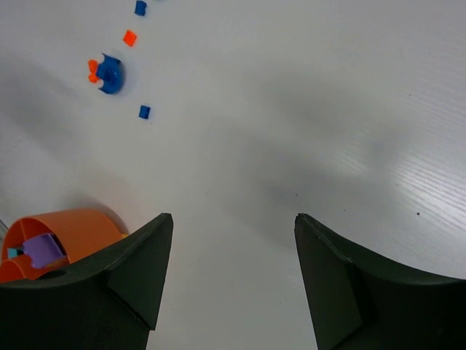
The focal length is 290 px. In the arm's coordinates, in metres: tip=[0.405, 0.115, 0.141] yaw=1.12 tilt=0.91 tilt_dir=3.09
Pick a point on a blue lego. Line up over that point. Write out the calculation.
Blue lego: pixel (109, 69)
Spot straight below the gripper: (303, 194)
Gap right in the image ≈ -0.247 m
Gap up in the image ≈ 0.156 m
Image right, in the arm's axes = (cos(yaw), sin(yaw)) = (cos(1.12), sin(1.12)) = (0.436, 0.900)
Image up, in the arm's axes = (-sin(yaw), cos(yaw)) = (-0.900, 0.436)
Move = gap right × image right + gap up × image up = -0.247 × (0.436, 0.900) + 0.156 × (-0.900, 0.436) = (-0.248, -0.154) m
New position = tip + move = (0.405, 0.115) + (-0.248, -0.154) = (0.157, -0.039) m
Length of the move = √((-0.248)² + (-0.154)²) = 0.292 m
Lined up to begin with (within 0.02 m)? 0.292 ≥ 0.02, so no
